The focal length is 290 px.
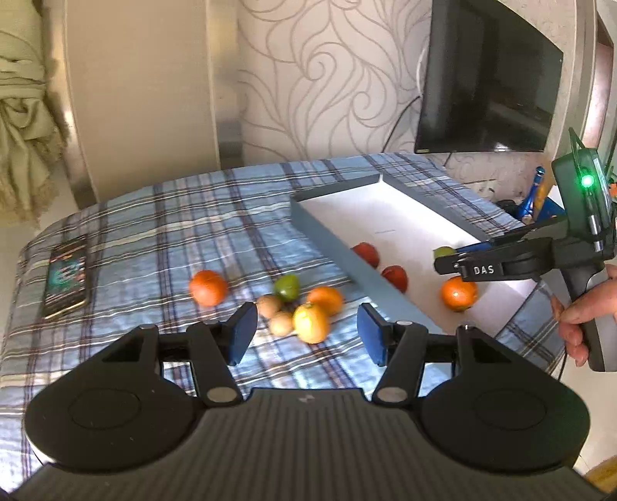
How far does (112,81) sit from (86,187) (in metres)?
0.22

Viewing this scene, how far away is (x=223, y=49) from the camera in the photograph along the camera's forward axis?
1.386 ft

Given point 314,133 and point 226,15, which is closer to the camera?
point 226,15

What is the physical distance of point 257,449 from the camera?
1.75 inches

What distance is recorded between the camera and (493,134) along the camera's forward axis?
790 millimetres

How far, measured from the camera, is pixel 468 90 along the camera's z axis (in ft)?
2.11

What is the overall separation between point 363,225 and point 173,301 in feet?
0.86

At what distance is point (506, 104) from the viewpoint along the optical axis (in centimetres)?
72.9

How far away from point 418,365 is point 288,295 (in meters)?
0.21

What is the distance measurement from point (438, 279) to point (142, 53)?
59.5cm

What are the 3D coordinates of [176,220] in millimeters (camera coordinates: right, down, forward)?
(-195, -33, 398)

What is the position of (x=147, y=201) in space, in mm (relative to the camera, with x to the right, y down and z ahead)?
(-261, -67, 414)

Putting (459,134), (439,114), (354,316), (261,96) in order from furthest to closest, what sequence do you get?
(459,134)
(439,114)
(261,96)
(354,316)

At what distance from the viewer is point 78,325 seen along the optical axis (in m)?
0.24

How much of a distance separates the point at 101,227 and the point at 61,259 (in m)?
0.09

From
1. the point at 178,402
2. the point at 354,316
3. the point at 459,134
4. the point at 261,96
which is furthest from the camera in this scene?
the point at 459,134

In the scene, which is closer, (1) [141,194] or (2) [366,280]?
(2) [366,280]

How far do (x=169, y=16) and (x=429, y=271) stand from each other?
0.59 meters

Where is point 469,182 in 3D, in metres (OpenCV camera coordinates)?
(0.638, -0.237, 0.998)

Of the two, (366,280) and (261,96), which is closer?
(366,280)

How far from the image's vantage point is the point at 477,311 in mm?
265

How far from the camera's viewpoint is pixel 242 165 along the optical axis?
57.6cm

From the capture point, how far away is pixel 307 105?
0.61m
